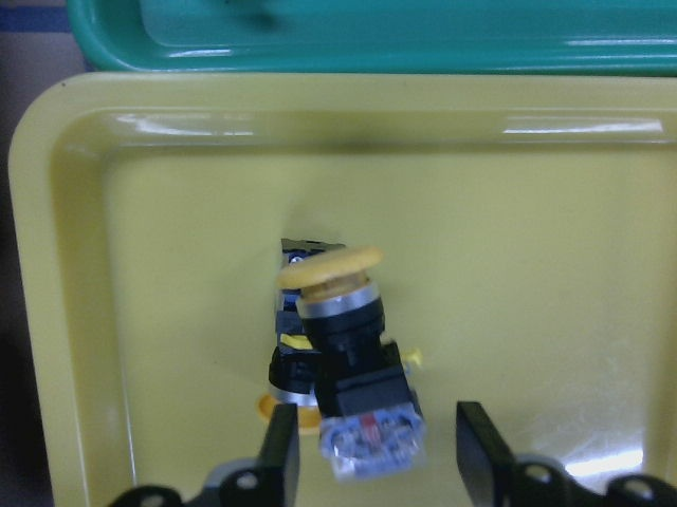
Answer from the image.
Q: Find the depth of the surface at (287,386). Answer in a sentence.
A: Judging by eye, the surface at (287,386) is 8 inches from the camera.
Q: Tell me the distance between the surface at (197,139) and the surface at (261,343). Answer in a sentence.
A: The vector from the surface at (197,139) to the surface at (261,343) has a length of 4 inches.
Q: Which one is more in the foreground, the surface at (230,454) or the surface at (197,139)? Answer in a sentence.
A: When the surface at (230,454) and the surface at (197,139) are compared by distance to the camera, the closer is the surface at (197,139).
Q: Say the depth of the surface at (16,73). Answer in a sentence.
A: The picture puts the surface at (16,73) at a depth of 8 inches.
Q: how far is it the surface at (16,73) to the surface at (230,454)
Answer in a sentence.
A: The real-world distance between the surface at (16,73) and the surface at (230,454) is approximately 8 inches.
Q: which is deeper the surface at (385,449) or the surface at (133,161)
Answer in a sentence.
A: Comparing the surface at (385,449) with the surface at (133,161), the object at greater depth is the surface at (133,161).
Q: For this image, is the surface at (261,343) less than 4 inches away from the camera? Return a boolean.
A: false
